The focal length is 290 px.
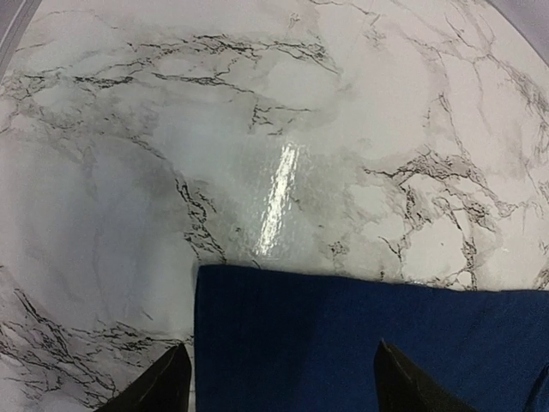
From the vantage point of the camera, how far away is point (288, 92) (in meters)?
0.131

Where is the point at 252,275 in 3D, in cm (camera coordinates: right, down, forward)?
(-1.2, 2.9, 13.0)

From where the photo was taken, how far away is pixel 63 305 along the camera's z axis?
0.352ft

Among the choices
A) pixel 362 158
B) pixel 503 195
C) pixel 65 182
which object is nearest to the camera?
pixel 65 182

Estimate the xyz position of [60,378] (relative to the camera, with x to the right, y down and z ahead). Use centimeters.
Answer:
(-11.7, 8.8, 10.6)

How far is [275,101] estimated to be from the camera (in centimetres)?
13.0

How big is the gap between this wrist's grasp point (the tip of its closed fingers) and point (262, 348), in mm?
42

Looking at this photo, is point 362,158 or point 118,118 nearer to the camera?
point 118,118

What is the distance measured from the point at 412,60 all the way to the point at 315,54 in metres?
0.067

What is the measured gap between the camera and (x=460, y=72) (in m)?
0.162

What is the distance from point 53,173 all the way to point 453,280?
235 millimetres

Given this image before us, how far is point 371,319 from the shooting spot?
145 mm

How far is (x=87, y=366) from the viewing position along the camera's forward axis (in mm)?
110

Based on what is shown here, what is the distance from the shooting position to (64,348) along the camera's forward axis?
0.107m

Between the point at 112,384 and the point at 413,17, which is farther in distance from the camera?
the point at 413,17

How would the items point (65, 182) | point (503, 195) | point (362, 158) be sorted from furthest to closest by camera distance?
1. point (503, 195)
2. point (362, 158)
3. point (65, 182)

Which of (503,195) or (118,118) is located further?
(503,195)

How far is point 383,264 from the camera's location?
14.8 centimetres

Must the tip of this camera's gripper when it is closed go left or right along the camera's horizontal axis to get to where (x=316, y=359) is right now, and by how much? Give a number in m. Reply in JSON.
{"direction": "right", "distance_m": 0.019}

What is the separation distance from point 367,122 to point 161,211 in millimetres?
111

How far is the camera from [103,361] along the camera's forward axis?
0.113 m

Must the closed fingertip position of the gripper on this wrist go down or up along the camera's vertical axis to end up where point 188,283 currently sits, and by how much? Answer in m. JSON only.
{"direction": "up", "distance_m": 0.021}

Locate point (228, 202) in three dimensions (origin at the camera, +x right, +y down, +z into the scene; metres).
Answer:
(-0.023, -0.004, 0.126)

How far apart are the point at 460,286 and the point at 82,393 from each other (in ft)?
0.788

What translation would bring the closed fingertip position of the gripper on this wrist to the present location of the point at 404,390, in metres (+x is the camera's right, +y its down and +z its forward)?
(0.034, -0.002, -0.027)

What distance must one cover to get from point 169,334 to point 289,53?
14.8 cm

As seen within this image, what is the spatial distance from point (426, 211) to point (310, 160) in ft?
0.255
